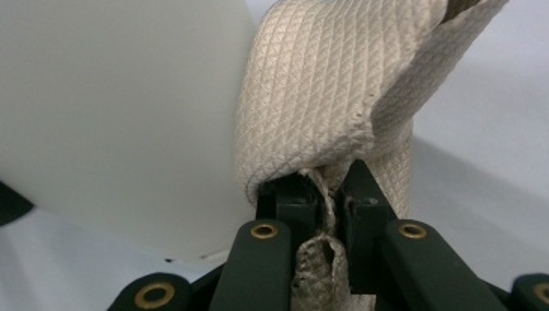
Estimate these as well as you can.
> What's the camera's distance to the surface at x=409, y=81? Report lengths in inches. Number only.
3.2
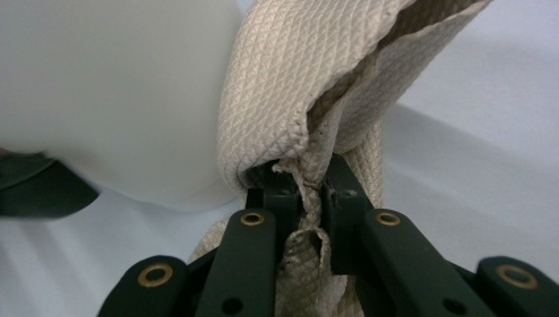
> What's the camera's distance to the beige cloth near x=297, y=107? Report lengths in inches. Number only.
3.0
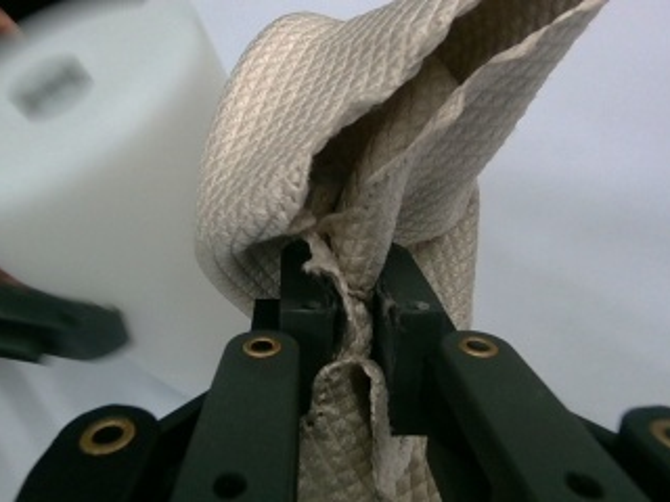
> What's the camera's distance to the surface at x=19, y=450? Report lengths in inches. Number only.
7.9
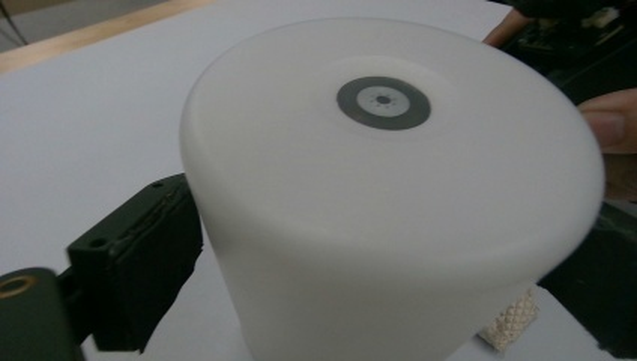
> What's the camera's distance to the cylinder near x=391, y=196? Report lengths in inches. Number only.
2.0
